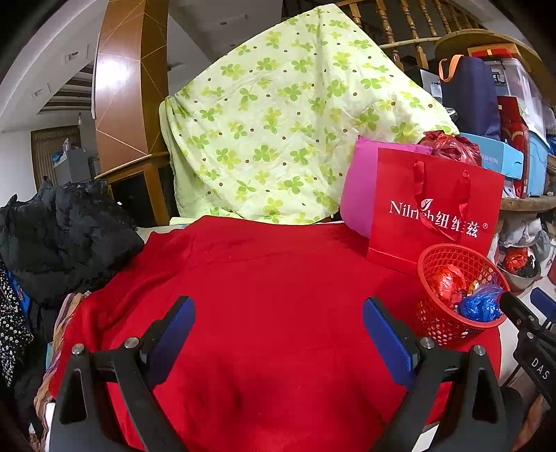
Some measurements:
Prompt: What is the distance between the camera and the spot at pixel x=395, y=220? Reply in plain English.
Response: It's 50.6 centimeters away.

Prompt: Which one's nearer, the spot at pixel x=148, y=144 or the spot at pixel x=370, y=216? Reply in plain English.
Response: The spot at pixel x=370, y=216 is nearer.

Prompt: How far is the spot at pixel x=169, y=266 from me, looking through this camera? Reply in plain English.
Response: 68.4 centimeters, roughly.

